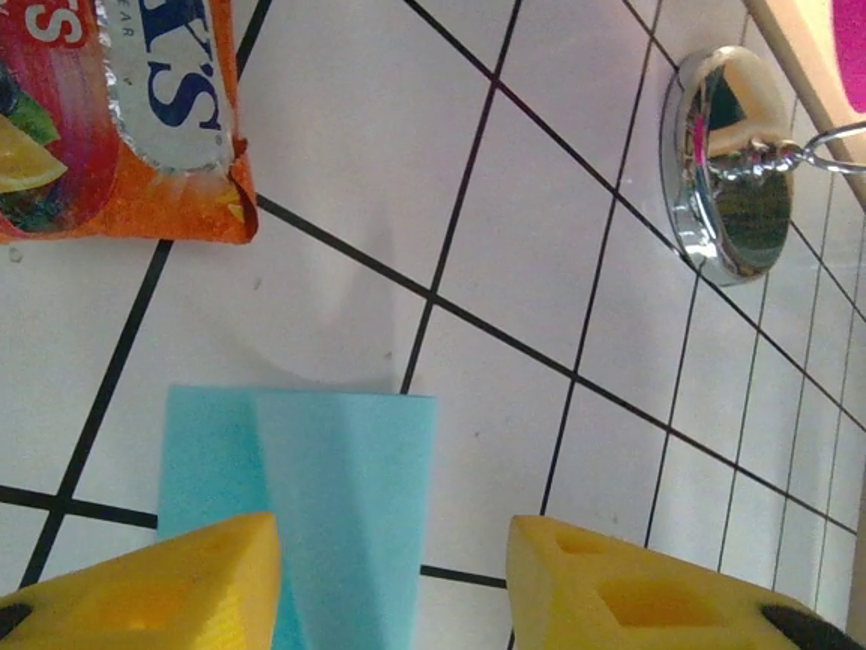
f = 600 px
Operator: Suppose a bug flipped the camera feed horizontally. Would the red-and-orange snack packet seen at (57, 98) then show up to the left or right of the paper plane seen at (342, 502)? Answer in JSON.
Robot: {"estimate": "right"}
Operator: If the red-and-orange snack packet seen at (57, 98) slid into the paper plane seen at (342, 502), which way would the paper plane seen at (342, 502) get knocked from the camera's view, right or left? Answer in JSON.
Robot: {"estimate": "right"}
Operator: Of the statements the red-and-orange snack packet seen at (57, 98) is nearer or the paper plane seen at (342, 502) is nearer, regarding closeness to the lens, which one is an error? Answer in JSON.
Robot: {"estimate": "the paper plane is nearer"}
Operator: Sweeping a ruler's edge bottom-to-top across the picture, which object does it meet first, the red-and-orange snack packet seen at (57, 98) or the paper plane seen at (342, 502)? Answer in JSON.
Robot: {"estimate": "the paper plane"}
